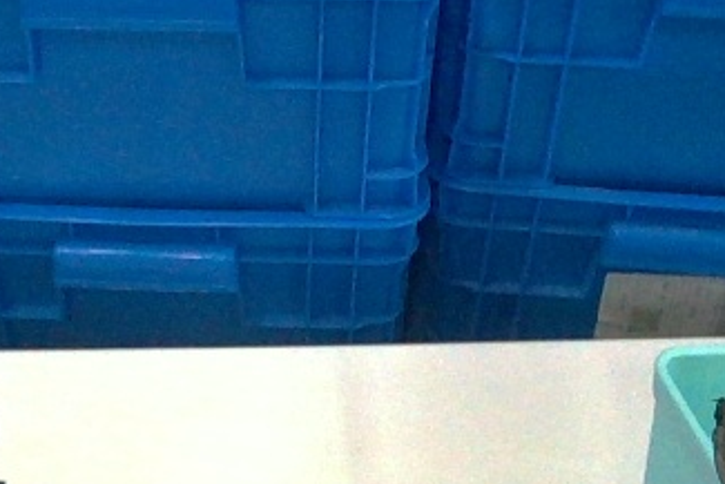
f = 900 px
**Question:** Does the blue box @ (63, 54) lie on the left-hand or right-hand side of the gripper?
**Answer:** Left.

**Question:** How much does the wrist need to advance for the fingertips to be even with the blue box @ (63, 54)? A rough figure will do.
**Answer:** Approximately 0.35m.

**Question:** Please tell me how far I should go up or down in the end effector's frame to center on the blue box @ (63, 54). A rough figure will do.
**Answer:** Down 0.11m.

